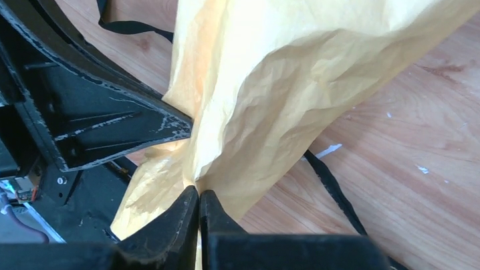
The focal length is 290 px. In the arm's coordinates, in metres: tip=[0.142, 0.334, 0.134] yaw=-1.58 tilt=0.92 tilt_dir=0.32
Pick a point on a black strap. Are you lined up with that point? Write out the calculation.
Black strap: at (128, 27)
Where the gripper would land, going straight down: (259, 175)
Offset right in the image ~ -0.140 m
Offset up in the image ~ 0.156 m
Image right, in the arm's axes = (cos(yaw), sin(yaw)) = (cos(-1.58), sin(-1.58)) = (-0.009, -1.000)
Image up, in the arm's axes = (-sin(yaw), cos(yaw)) = (1.000, -0.009)
Move = offset right * image right + offset up * image up = -0.140 * (-0.009, -1.000) + 0.156 * (1.000, -0.009) = (0.157, 0.139) m
Target = tip + move = (0.142, 0.334) + (0.157, 0.139) = (0.299, 0.473) m
Distance to move = sqrt(0.157**2 + 0.139**2) = 0.210 m
Lined up (within 0.02 m)? 0.210 >= 0.02, so no
